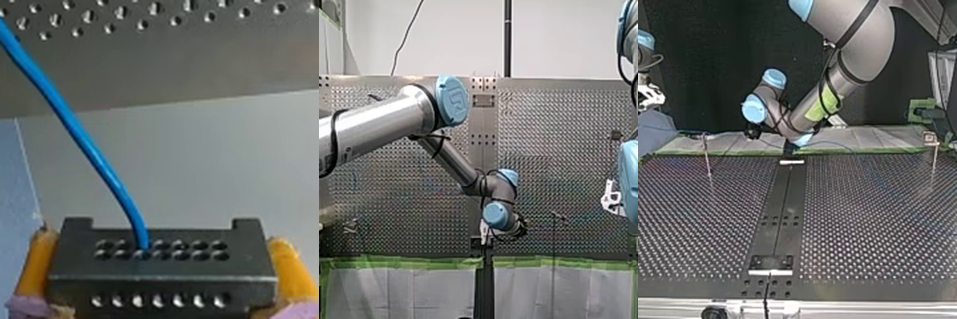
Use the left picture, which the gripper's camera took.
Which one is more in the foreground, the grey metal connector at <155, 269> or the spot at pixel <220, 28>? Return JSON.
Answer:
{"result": "grey metal connector at <155, 269>"}
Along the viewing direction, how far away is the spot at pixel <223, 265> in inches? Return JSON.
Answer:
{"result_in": 4.5}
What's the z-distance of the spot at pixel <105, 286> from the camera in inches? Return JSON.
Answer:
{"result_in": 4.4}
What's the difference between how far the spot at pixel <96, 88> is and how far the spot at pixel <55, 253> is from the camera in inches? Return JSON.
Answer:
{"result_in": 11.8}
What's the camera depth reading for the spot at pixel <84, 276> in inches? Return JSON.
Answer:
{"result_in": 4.4}
